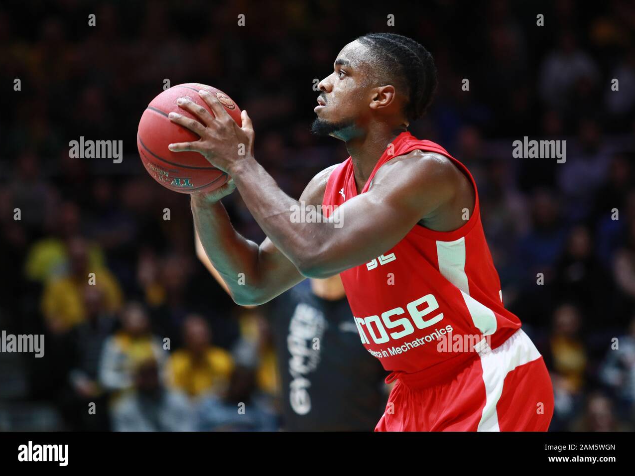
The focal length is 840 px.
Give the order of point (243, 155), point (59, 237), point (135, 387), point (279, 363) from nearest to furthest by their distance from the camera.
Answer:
point (243, 155) → point (279, 363) → point (135, 387) → point (59, 237)

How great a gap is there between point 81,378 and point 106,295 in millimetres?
966

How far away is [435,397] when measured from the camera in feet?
11.4

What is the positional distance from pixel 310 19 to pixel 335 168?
21.5ft

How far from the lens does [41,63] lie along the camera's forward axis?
378 inches

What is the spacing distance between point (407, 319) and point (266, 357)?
13.3 ft

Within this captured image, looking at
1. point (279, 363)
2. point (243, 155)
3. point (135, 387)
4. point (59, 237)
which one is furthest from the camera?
point (59, 237)

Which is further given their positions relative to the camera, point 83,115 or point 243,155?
point 83,115

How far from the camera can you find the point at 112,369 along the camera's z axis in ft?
23.8

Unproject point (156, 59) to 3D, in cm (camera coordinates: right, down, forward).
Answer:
(-184, -204, 960)

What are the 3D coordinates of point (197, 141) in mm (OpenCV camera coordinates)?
(-464, -376, 3267)

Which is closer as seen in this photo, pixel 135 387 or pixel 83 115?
pixel 135 387

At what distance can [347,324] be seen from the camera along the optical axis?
518cm

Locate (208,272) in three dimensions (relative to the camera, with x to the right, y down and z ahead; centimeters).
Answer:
(-105, 33, 808)

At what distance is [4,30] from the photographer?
971 centimetres

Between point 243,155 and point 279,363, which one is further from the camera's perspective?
point 279,363

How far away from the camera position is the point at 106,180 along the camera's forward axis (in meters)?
8.73

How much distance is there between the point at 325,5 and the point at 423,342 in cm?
736

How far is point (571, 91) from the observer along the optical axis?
30.0ft

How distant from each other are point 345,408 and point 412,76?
2.31m

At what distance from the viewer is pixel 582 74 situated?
917cm

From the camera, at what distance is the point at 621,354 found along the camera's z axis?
6951mm

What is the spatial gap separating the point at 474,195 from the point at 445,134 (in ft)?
18.7
